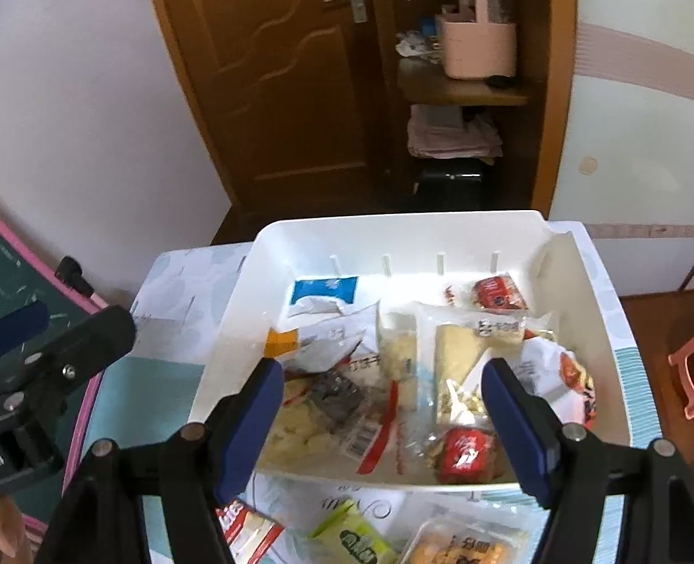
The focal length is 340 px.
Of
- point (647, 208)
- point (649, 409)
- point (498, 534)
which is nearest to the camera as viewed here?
point (498, 534)

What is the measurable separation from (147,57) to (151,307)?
1.134 m

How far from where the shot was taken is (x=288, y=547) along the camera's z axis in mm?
223

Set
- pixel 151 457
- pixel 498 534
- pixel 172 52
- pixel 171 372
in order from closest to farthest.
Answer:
pixel 151 457, pixel 498 534, pixel 171 372, pixel 172 52

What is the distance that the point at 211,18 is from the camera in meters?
0.954

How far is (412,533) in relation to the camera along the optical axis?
21.4cm

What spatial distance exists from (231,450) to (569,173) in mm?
841

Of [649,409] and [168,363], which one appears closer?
[649,409]

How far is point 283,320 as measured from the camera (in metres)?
0.371

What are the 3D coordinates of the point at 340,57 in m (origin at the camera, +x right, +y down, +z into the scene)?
(-0.046, -0.827, 1.065)

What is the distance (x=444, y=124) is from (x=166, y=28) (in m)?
1.192

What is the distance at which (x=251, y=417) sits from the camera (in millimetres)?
91

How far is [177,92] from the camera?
3.792ft

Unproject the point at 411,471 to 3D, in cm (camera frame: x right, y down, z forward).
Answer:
(4.3, 13.6, 21.3)

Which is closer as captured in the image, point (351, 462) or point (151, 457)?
point (151, 457)

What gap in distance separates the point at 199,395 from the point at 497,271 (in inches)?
12.60

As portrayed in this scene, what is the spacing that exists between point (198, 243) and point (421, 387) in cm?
139.2

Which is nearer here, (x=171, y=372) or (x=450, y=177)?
(x=171, y=372)

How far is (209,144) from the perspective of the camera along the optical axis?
1.405 metres

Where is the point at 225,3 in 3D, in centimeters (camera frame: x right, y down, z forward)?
(-49.5, -103.6, 90.4)

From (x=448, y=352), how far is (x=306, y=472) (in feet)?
0.501

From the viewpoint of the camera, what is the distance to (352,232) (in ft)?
1.135

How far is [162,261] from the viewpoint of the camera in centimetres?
51.0
